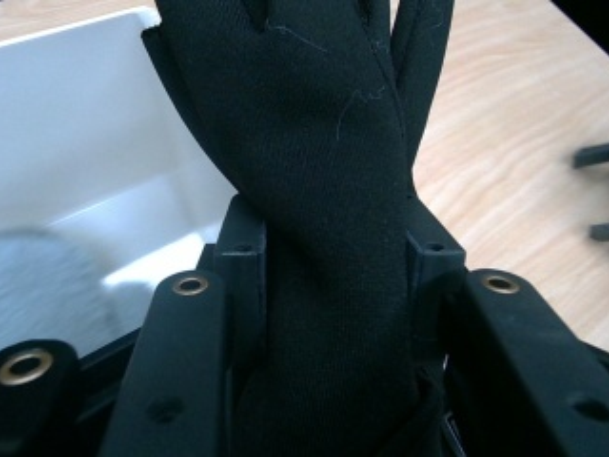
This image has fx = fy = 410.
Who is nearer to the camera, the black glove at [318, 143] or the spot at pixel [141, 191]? It looks like the black glove at [318, 143] is nearer.
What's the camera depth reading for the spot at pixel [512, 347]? 2.4 inches.
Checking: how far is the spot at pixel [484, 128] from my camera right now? About 16.9 inches.
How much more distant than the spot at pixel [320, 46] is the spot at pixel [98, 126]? About 6.6 inches.
